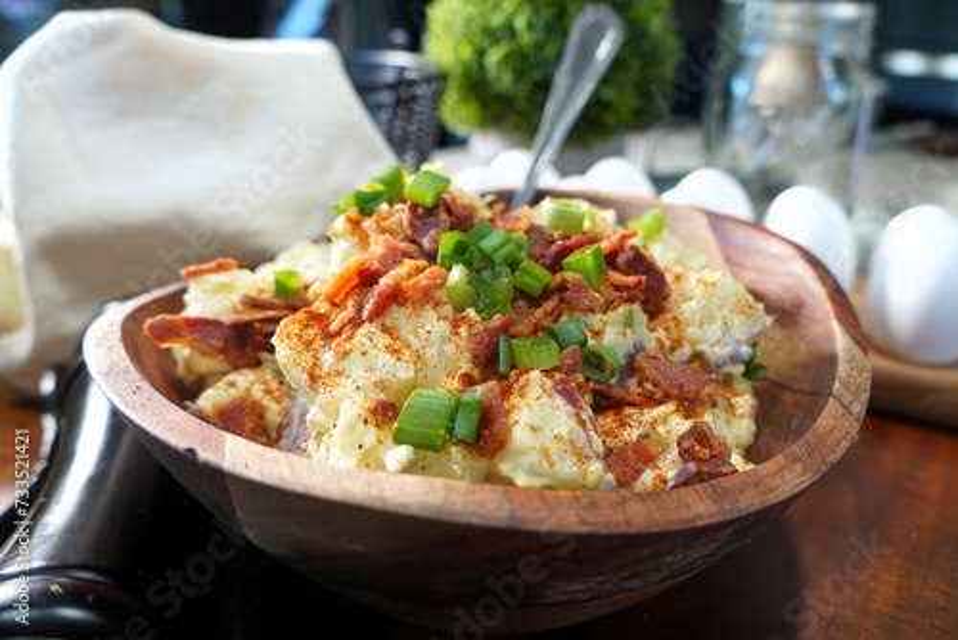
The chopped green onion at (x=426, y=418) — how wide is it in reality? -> Probably around 14 mm.
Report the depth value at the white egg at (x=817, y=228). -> 521 mm, roughly.
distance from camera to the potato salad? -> It's 389 mm away.
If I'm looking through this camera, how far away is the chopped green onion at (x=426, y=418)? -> Its depth is about 361 mm.
